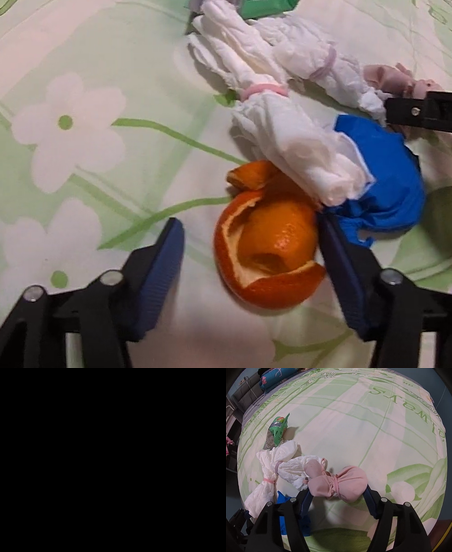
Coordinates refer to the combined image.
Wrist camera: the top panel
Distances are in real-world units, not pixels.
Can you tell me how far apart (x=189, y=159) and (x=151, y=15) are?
0.401 feet

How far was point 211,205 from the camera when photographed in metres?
0.135

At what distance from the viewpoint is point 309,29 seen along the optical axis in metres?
0.152

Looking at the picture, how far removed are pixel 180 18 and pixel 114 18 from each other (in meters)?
0.051

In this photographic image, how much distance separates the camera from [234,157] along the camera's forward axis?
148 millimetres

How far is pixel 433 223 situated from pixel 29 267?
240 millimetres

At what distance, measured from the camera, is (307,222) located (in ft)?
0.365

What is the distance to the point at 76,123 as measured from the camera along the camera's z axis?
0.446ft

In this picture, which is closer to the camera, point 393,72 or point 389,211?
point 389,211

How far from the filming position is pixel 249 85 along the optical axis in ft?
0.481

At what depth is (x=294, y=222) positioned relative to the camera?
10.8 cm

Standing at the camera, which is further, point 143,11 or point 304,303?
point 143,11

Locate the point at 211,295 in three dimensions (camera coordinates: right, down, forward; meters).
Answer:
(-0.007, 0.049, 0.119)

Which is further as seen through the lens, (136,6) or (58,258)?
(136,6)

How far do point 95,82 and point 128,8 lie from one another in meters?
0.081

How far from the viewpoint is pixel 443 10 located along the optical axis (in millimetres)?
322

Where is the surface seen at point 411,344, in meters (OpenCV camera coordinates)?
(0.042, 0.040, 0.049)
